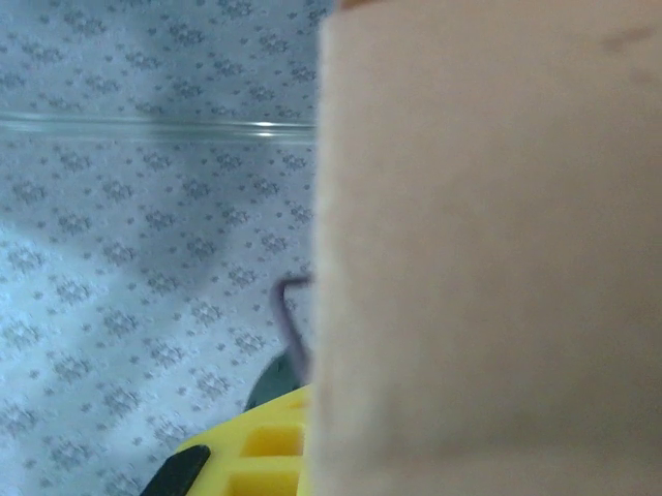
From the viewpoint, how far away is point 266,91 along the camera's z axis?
28.90 inches

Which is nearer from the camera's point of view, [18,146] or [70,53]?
[70,53]

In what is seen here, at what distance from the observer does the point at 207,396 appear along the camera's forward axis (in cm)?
62.8

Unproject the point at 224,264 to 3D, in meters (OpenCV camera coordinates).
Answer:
(-0.189, 0.027, 0.710)

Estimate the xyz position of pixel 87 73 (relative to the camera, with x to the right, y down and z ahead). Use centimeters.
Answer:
(-38.2, -27.3, 62.4)

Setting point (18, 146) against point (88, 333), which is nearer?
point (88, 333)

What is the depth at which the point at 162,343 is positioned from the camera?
63.6 cm

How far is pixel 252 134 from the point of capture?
0.805 meters

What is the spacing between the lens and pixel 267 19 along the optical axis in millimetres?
589

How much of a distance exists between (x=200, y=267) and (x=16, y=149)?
36.4 cm

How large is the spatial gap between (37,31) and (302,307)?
560mm

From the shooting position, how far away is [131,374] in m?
0.608

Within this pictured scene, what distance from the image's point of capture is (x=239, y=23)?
588 millimetres

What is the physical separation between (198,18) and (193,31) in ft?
0.084

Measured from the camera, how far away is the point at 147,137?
2.445 ft

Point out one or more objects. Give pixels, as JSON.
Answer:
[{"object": "cardboard", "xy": [486, 248]}]

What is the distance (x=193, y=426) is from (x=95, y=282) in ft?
0.899
